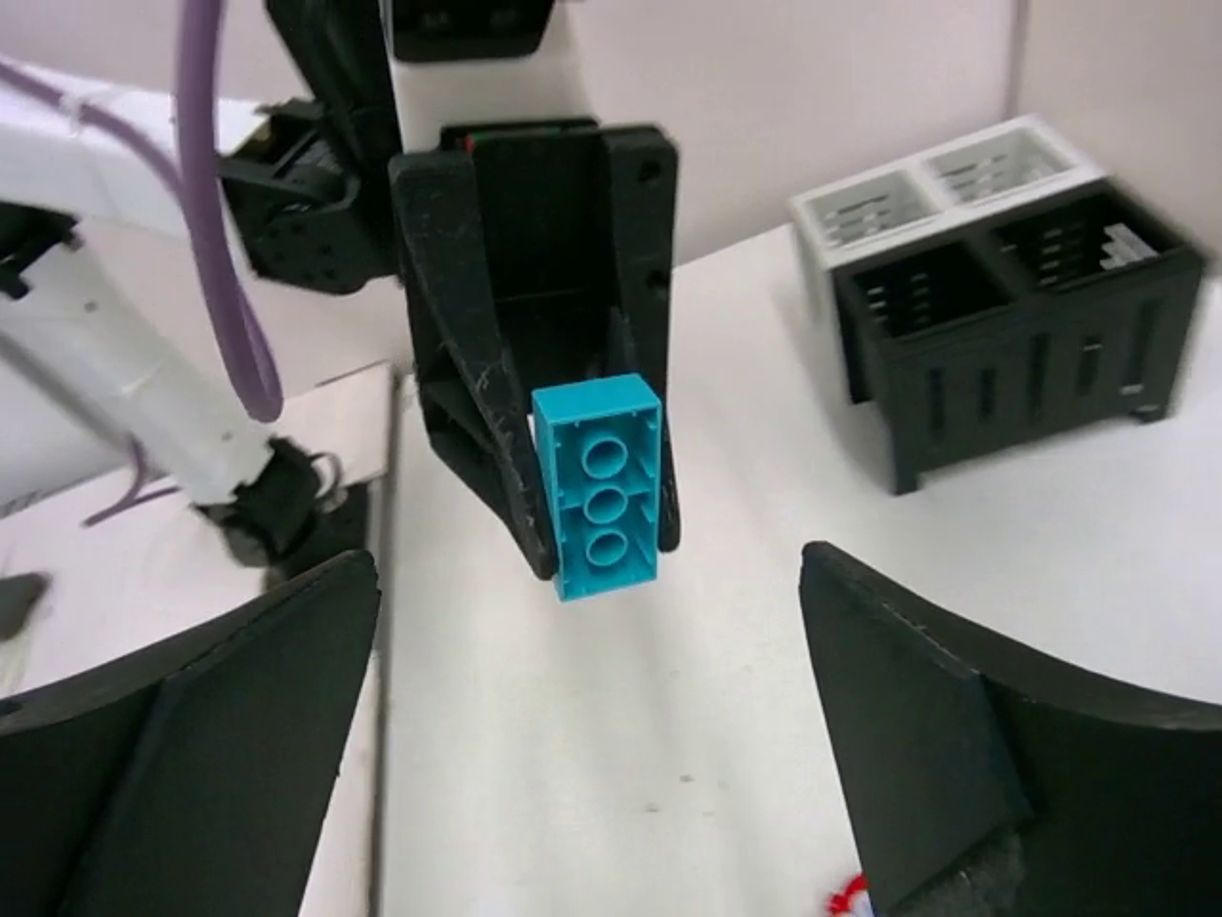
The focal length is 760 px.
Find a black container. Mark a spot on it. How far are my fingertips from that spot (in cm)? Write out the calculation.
Where the fingertips would meet: pixel (588, 561), depth ≈ 14.9 cm
Black container: pixel (1028, 323), depth ≈ 43.5 cm
Ahead = object depth - fingertip depth = 43.5 - 14.9 = 28.6 cm
Right of the fingertips ≈ 24.5 cm
Down from the fingertips ≈ -10.0 cm
Total distance = sqrt(ahead^2 + right^2 + down^2) = sqrt(28.6^2 + 24.5^2 + (-10.0)^2) = 39.0 cm
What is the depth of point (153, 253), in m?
0.745
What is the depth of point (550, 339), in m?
0.259
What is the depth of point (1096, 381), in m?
0.471
